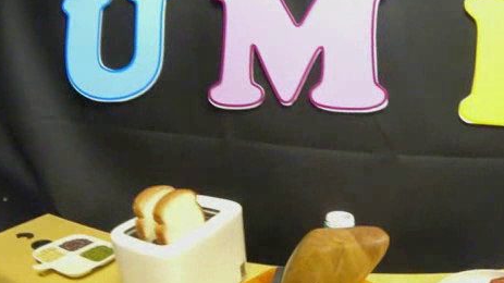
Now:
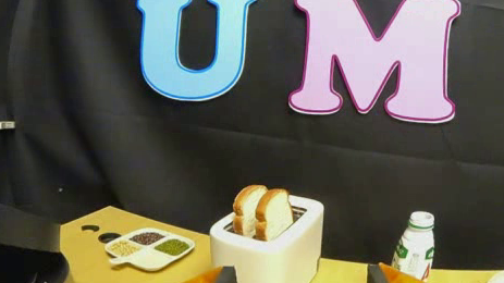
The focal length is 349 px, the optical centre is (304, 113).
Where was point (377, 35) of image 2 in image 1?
[297, 20]
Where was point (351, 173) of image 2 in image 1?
[281, 171]
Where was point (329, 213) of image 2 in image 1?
[254, 215]
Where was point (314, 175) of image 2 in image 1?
[242, 175]
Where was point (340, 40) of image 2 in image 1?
[258, 29]
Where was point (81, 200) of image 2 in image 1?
[21, 209]
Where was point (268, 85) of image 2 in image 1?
[189, 81]
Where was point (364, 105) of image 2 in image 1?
[287, 96]
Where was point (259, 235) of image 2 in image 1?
[159, 239]
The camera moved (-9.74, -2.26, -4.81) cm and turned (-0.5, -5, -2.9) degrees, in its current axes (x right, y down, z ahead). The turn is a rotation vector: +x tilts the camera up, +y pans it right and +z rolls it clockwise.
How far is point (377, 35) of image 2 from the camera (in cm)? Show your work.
Same point in image 1: (297, 20)
Lens distortion: too large to triangulate
Depth by eye ≈ 69.4 cm
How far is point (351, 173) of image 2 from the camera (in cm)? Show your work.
Same point in image 1: (281, 171)
Lens distortion: too large to triangulate
Depth by eye ≈ 72.2 cm
